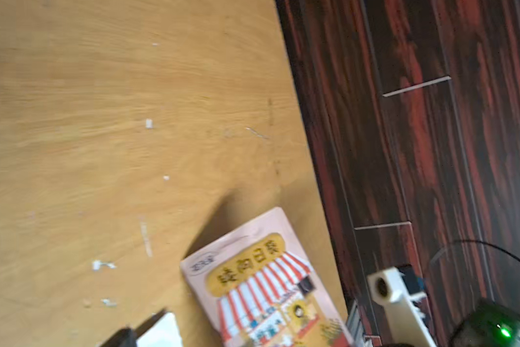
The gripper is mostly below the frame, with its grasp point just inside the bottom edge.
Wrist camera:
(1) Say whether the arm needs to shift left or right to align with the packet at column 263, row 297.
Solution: Left, no doubt.
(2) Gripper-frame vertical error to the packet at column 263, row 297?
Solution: It's 155 millimeters down in the gripper's frame.
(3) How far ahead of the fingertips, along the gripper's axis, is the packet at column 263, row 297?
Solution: Approximately 151 millimeters.
